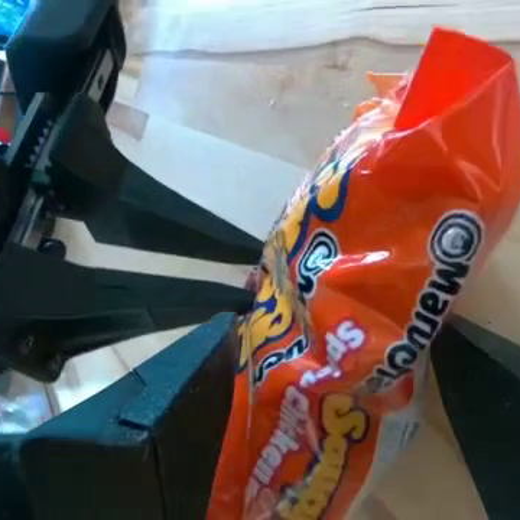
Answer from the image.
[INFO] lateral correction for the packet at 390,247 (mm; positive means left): -6
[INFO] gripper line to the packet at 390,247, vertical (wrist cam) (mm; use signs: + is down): -27
